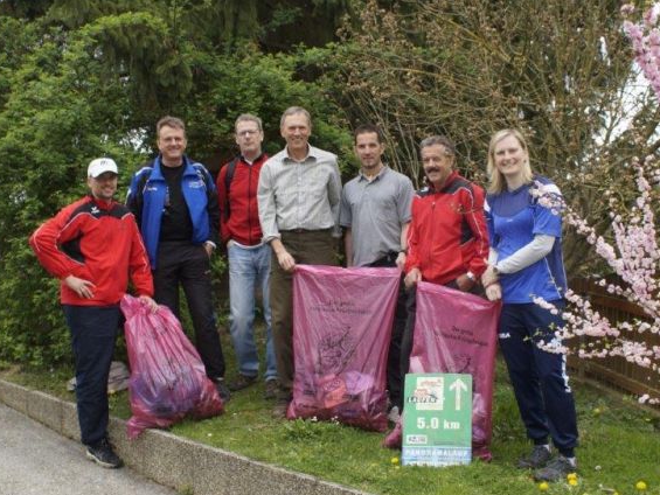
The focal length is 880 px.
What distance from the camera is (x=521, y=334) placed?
188 inches

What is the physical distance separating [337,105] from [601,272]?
284 centimetres

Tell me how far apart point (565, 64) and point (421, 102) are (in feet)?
3.91

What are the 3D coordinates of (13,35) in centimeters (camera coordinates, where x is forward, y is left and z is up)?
(989, 353, 236)

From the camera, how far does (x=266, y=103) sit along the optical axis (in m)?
7.99

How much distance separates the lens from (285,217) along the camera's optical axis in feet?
19.6

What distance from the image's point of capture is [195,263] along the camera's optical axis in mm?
6279

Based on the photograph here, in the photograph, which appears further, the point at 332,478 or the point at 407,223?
the point at 407,223

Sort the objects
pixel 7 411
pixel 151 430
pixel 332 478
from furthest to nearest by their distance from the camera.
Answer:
pixel 7 411
pixel 151 430
pixel 332 478

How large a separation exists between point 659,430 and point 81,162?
16.5 ft

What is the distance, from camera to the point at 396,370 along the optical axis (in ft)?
19.2

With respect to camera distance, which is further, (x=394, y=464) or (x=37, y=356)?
(x=37, y=356)

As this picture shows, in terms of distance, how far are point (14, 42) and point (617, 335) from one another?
8.08m

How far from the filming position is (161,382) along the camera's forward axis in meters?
5.63

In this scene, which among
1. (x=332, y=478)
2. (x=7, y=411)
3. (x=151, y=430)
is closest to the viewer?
(x=332, y=478)

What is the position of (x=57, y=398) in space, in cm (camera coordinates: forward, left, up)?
(686, 213, -118)

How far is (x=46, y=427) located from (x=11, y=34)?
199 inches

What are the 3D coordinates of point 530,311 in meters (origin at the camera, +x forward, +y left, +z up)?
(4.67, -1.07, -0.34)

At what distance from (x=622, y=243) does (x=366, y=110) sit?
4.70 metres

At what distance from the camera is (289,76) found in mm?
7934

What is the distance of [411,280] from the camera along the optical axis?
17.3 ft

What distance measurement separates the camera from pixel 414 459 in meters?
4.76

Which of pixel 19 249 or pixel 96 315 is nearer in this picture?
pixel 96 315
